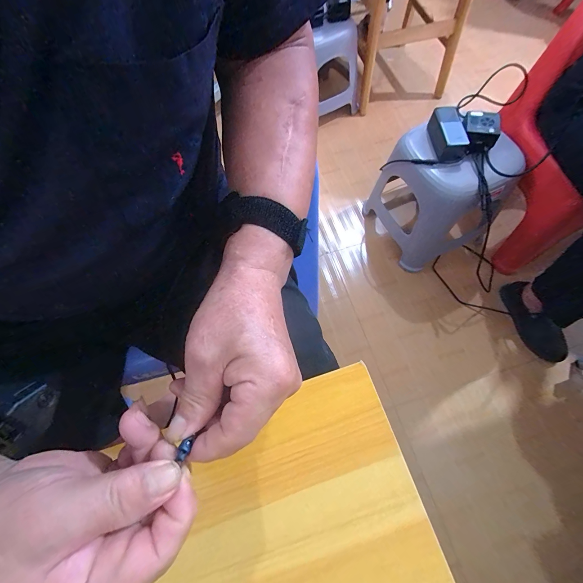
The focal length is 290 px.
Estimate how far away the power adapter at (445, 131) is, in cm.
71.2
